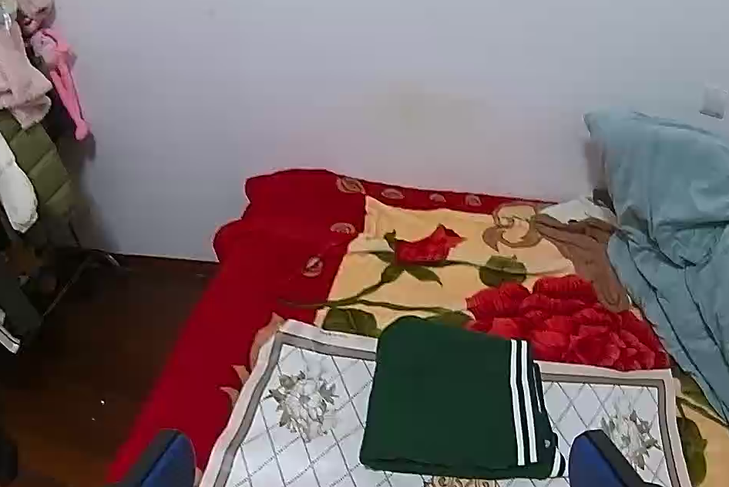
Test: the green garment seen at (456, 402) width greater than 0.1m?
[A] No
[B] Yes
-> B
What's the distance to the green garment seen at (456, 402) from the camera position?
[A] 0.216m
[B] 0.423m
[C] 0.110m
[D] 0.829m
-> D
